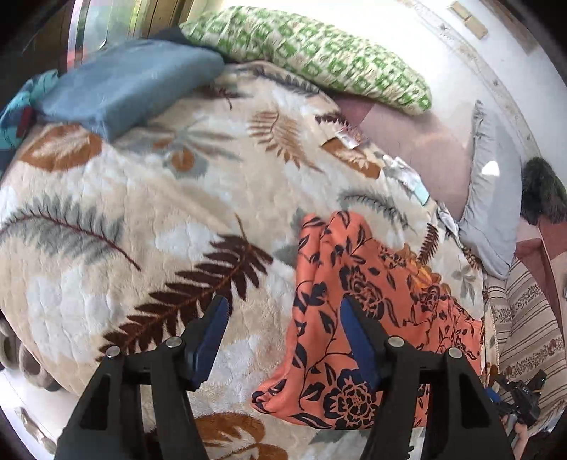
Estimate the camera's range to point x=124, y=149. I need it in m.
Estimated at 0.202 m.
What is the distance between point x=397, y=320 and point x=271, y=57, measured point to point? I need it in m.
The distance is about 0.590 m.
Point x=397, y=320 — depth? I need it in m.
It's roughly 0.235 m from the lens.
